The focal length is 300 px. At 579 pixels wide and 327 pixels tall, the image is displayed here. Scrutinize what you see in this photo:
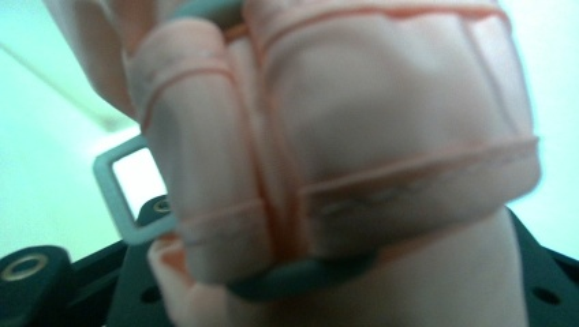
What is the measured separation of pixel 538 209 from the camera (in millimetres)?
267

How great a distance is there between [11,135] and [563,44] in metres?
0.585

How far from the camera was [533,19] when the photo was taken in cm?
33.2

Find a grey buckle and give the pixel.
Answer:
(122,199)

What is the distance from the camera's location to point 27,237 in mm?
260

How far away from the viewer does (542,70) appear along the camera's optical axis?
312 mm

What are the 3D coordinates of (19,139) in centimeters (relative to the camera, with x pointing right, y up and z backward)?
(-26.8, 2.4, -29.2)

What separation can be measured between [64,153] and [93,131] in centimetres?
3.3

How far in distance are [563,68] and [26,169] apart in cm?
55.3

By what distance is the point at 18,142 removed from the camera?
291mm

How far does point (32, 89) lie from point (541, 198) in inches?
20.36

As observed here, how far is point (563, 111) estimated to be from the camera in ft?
0.978

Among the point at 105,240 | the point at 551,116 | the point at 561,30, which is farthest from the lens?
the point at 561,30

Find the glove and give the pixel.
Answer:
(381, 136)

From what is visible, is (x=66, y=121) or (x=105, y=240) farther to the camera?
(x=66, y=121)

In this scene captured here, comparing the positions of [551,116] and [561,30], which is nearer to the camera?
[551,116]

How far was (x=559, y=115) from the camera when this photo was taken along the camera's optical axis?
0.974 ft

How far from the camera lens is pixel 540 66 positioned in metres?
0.314

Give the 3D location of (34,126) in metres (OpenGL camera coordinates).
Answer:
(-0.257, 0.038, -0.297)
